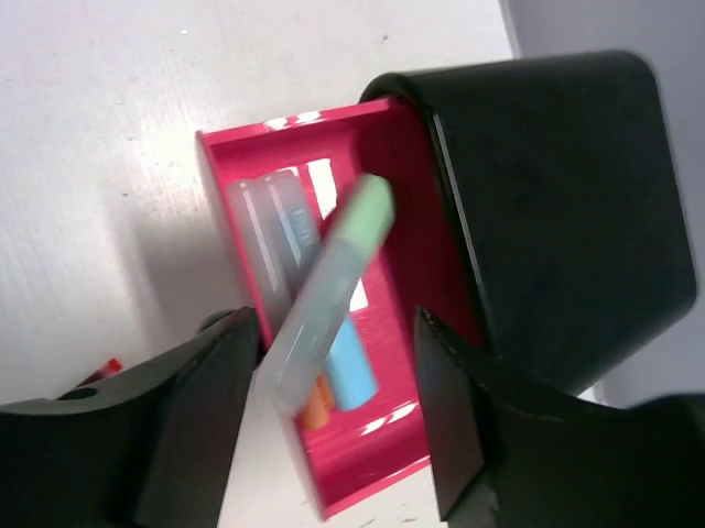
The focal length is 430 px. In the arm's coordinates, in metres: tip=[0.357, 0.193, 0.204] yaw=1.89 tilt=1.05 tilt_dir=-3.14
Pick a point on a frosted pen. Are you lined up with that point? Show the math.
Frosted pen: at (290, 369)
Where the gripper would land, going straight down: (306, 316)
Error right in the image: about -0.007 m
Error up in the image: about -0.021 m
Image right, in the arm's axes = (cos(yaw), sin(yaw)) = (cos(1.89), sin(1.89)) = (-0.314, 0.949)
Image up, in the arm's axes = (-sin(yaw), cos(yaw)) = (-0.949, -0.314)
Move = error right * image right + error up * image up = -0.007 * (-0.314, 0.949) + (-0.021) * (-0.949, -0.314) = (0.022, 0.000) m
New position = tip + move = (0.357, 0.193) + (0.022, 0.000) = (0.379, 0.193) m
Length of the move = sqrt(0.022^2 + 0.000^2) = 0.022 m
Lined up (within 0.02 m)? 0.022 >= 0.02, so no
